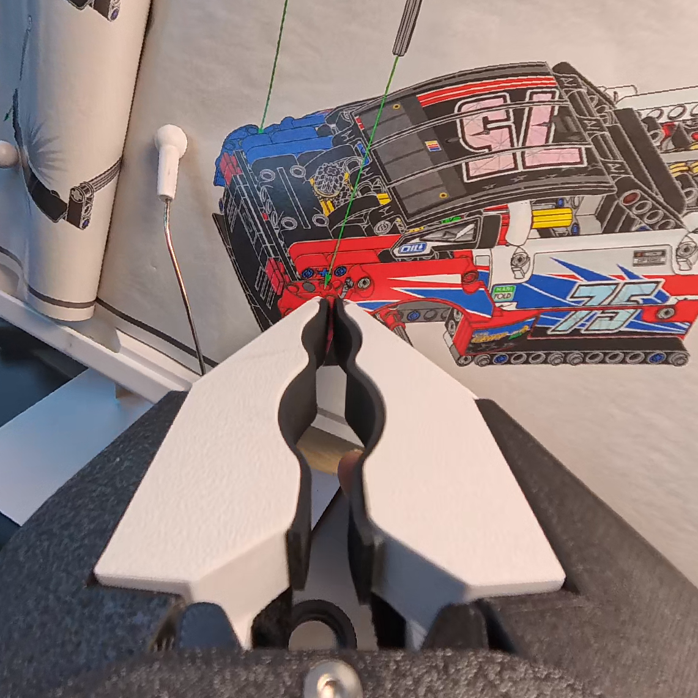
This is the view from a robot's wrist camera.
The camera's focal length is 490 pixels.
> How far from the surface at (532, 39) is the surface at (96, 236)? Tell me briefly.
I get 15.1 centimetres.
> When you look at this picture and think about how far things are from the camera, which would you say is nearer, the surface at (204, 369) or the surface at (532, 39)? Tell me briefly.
The surface at (532, 39), by the look of it.
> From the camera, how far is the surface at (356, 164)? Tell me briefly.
Approximately 14.7 centimetres.
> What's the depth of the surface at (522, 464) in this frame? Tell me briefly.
Its depth is about 8.2 centimetres.
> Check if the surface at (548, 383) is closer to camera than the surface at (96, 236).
Yes.
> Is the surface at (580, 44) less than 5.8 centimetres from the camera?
No.
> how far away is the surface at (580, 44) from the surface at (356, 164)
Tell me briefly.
Around 6.4 centimetres, point to point.
